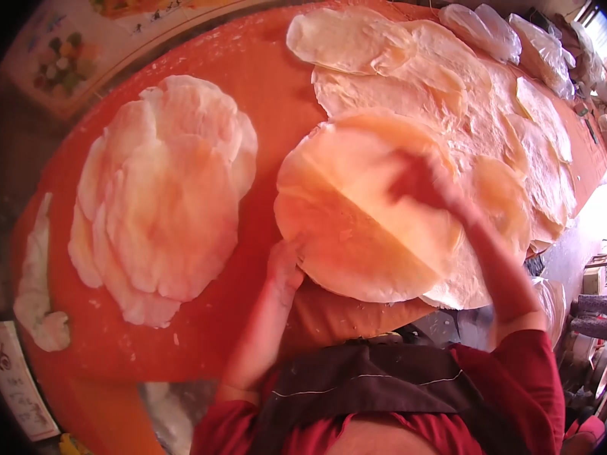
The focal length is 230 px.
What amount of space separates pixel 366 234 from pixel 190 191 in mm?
340

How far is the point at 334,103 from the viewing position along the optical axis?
45.2 cm

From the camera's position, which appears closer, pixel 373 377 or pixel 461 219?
pixel 373 377

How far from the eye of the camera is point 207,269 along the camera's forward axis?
0.41 m

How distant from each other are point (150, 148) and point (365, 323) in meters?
0.60

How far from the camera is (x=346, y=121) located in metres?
0.44

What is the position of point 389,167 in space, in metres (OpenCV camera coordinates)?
(0.120, -0.084, 0.304)

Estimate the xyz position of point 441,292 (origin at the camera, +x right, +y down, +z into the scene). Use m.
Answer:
(0.264, 0.126, 0.379)

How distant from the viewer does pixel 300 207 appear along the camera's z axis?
0.40m

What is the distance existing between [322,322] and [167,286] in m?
0.32

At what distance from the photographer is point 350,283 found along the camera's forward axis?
1.204ft

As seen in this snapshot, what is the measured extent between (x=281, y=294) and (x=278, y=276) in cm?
2.8

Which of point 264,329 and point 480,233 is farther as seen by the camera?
point 264,329

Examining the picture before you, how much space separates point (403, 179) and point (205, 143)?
1.245ft

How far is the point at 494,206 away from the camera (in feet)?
1.21

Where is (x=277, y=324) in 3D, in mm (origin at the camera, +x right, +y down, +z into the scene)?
(-40, 148, 333)

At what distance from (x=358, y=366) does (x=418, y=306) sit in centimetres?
22.4

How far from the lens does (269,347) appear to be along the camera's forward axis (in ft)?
1.05

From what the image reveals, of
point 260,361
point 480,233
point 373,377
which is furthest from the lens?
point 260,361

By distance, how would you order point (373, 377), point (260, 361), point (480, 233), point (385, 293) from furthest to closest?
point (385, 293) > point (260, 361) > point (480, 233) > point (373, 377)

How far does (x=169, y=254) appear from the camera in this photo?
0.41m

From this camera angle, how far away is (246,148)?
43.1 centimetres

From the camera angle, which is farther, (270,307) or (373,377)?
(270,307)
